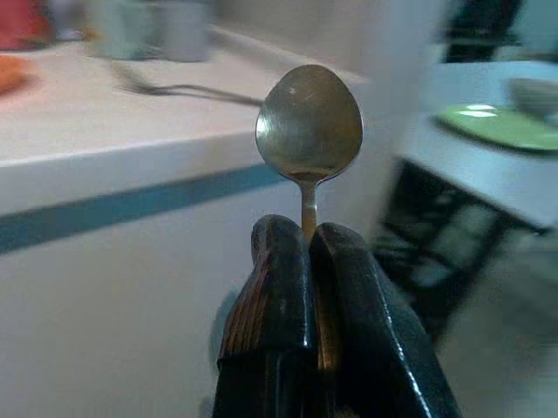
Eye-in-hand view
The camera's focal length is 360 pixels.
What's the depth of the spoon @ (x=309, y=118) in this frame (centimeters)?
13cm.
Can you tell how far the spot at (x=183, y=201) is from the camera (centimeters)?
Looks like 30cm.
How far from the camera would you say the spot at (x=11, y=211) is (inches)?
Roughly 9in from the viewpoint.
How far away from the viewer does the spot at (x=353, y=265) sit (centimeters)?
The spot at (x=353, y=265) sits about 7cm away.
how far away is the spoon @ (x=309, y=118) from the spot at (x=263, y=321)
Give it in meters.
It's about 0.09m.
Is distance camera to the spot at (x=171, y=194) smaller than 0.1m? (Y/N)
N.
